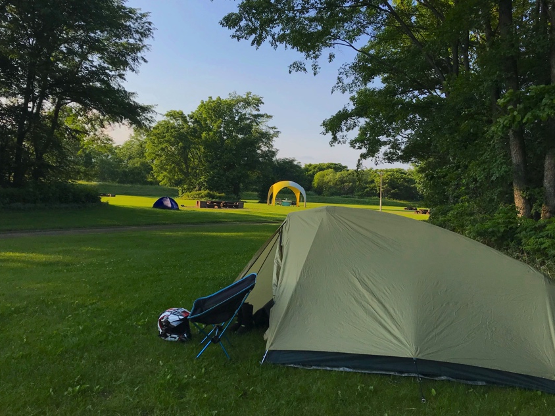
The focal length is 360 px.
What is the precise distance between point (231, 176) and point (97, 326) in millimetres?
46912

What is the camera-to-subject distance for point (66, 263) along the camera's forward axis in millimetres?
8902

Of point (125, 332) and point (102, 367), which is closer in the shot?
point (102, 367)

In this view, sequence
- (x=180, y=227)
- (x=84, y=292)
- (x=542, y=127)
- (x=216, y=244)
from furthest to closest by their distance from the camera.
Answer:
(x=180, y=227)
(x=216, y=244)
(x=542, y=127)
(x=84, y=292)

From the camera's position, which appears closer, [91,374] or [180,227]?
[91,374]

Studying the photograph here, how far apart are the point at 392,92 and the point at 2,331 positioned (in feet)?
41.1

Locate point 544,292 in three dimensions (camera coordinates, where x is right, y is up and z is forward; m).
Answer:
(2.80, -0.88, 3.78)

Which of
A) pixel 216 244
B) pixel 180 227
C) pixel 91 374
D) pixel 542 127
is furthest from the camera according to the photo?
pixel 180 227

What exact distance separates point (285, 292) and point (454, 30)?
8295 mm

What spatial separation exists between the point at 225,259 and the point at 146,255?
2.26 m

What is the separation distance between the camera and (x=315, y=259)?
425 cm

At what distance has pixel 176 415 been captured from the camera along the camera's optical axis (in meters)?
3.07

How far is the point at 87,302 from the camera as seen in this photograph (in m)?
5.91

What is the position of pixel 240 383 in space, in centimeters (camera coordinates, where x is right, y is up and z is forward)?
(-37, -176, 359)

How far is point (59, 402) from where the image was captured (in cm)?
318

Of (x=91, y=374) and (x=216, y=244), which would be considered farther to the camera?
(x=216, y=244)

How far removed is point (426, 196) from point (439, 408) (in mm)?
11499

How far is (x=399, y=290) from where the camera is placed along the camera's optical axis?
3.88 meters

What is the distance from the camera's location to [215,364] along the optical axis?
3.95 m

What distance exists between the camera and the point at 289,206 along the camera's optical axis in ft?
154

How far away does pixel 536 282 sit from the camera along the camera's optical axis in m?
3.85

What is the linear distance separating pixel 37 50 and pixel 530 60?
2343cm

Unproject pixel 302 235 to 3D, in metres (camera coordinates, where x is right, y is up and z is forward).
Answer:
(0.33, -0.36, 4.66)
